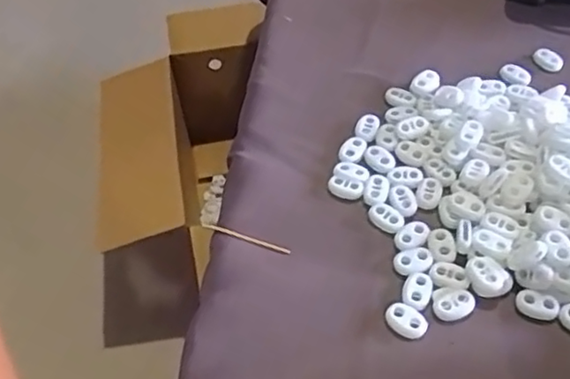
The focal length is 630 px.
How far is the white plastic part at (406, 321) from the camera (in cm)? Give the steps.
Opposite edges: (386, 308), (424, 334)
Real size ~ 2.4 cm
Size in the image = sqrt((424 - 386)**2 + (334 - 308)**2) = 46 px
Depth = focal length * real size / size in the image = 630 * 2.4 / 46 = 32.9 cm
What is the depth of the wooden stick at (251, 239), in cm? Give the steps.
Opposite edges: (202, 224), (290, 253)
Real size ~ 5.4 cm
Size in the image = sqrt((290 - 202)**2 + (253 - 224)**2) = 93 px
Depth = focal length * real size / size in the image = 630 * 5.4 / 93 = 36.6 cm
